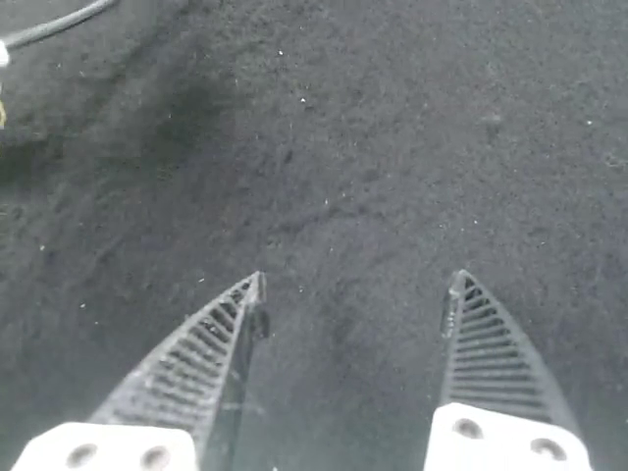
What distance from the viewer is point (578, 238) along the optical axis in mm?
177

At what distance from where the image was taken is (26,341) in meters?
0.15

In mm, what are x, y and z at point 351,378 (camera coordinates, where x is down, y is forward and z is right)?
(52, 155, 15)

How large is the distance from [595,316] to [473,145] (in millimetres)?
80

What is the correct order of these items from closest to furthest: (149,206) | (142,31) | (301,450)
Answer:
(301,450) → (149,206) → (142,31)

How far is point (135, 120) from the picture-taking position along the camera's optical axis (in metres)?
0.18

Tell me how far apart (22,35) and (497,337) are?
20.9cm

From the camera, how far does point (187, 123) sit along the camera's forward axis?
0.18 metres

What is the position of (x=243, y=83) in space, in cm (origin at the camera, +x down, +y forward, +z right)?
(-6.1, 18.6, -2.7)

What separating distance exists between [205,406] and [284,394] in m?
0.07

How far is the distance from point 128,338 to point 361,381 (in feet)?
0.27

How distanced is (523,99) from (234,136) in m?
0.13

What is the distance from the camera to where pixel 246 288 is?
0.12m

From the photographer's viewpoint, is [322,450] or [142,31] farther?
[142,31]

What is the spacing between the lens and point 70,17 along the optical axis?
0.616 ft

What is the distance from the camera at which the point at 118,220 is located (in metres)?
0.17

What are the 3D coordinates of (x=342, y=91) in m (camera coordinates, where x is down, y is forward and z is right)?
(-0.058, 0.189, 0.015)

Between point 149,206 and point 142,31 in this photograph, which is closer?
point 149,206

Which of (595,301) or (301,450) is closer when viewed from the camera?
(301,450)

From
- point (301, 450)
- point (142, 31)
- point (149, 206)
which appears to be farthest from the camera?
point (142, 31)

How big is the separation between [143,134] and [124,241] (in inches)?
1.72

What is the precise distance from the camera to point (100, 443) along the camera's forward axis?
74 millimetres

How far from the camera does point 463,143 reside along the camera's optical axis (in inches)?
7.31
